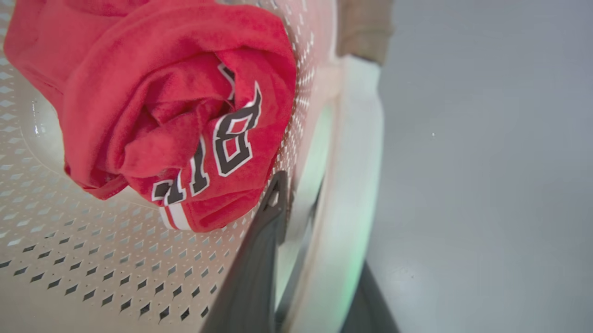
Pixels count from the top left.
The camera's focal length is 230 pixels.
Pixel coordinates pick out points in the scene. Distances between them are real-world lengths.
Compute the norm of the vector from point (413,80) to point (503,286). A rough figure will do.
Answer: 39 cm.
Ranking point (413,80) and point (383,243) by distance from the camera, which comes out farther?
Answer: Point (383,243).
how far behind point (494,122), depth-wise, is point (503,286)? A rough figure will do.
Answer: 10 cm.
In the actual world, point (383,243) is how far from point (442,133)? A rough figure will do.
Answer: 18 cm.
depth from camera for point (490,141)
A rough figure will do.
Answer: 28 cm.
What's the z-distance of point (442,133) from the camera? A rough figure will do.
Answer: 28 cm.
